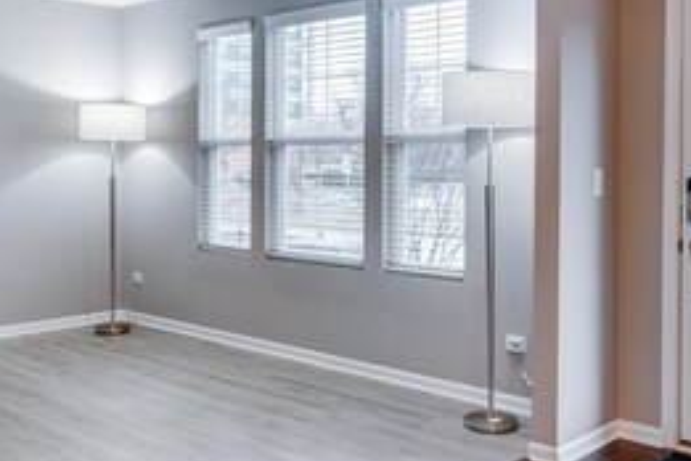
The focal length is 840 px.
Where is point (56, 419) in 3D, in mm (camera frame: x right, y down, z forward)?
(-1472, 959, 4424)

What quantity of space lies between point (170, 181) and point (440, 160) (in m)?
2.58

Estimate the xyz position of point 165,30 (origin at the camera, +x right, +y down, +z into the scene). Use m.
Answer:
(-1.40, -1.57, 6.50)

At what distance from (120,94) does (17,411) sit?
3168mm

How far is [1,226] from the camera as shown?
6331 mm

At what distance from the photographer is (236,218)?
607cm

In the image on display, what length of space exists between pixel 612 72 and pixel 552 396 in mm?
1502

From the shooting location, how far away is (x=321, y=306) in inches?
212

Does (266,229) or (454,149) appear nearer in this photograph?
(454,149)

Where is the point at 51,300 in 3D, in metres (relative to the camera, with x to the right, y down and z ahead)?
(-2.27, 0.53, 6.65)

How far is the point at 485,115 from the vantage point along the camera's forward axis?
401cm

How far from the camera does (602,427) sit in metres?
3.92

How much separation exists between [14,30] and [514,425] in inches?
183

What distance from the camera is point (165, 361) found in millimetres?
5607

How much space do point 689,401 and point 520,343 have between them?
36.5 inches

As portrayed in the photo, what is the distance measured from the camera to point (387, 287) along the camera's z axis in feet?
16.4

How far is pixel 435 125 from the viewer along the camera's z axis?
15.7 ft

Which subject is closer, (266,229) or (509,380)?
(509,380)

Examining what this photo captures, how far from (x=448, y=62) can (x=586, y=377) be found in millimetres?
1912

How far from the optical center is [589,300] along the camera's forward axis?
12.4 ft

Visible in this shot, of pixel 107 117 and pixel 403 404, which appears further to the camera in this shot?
pixel 107 117
